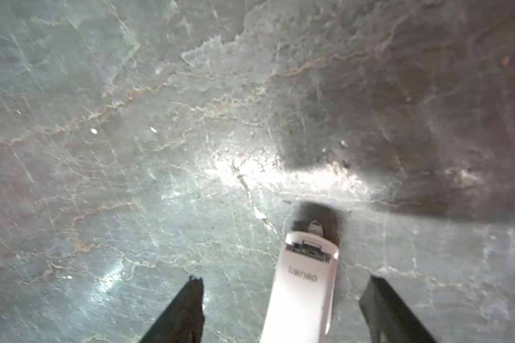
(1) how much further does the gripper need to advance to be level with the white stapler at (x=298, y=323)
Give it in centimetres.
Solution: 0.8 centimeters.
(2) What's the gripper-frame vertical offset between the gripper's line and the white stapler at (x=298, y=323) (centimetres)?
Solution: Down by 2.4 centimeters.
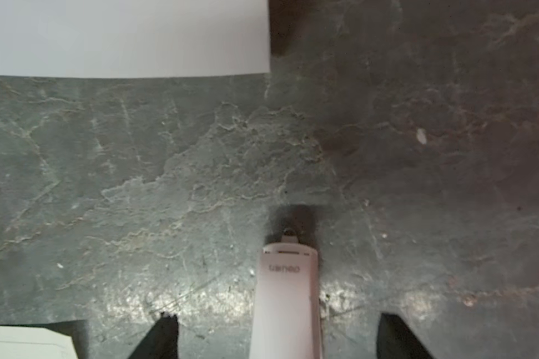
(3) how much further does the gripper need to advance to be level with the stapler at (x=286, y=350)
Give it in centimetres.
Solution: 2.0 centimeters.
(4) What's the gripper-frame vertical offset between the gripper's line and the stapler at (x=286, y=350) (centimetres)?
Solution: Down by 3.3 centimeters.
